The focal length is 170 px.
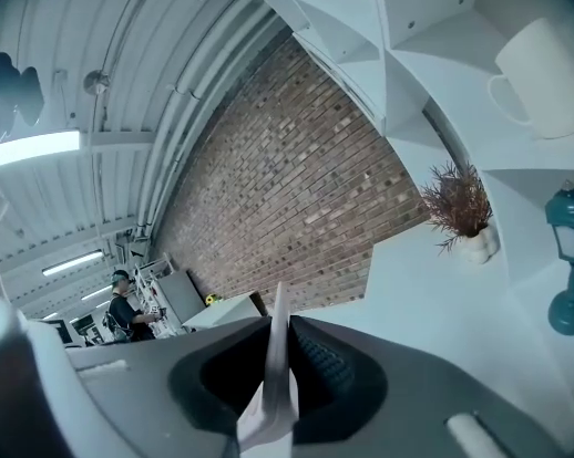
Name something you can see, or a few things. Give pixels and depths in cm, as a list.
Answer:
- calculator [278,382]: 6.7 cm

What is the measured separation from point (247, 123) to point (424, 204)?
1.48 metres

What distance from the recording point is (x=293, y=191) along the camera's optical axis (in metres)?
1.30

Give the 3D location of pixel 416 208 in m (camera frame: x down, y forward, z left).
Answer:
(-0.135, 0.893, -0.793)

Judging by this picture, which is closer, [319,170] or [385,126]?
[385,126]

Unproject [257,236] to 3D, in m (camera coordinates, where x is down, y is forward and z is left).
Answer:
(0.068, 1.594, 0.281)

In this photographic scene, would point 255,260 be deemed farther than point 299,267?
Yes

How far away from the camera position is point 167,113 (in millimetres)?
1163

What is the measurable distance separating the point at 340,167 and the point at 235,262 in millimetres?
1485

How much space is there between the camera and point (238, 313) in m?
1.54

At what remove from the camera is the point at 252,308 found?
1.68m

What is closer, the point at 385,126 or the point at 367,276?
the point at 385,126

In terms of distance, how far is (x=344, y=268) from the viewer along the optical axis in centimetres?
124.1

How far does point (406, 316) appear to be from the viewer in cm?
32.5

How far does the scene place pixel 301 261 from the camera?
1.42 meters

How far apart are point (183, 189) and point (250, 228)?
1.29 metres

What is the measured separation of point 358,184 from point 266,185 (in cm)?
73.5

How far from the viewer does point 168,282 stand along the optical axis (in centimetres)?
228.9
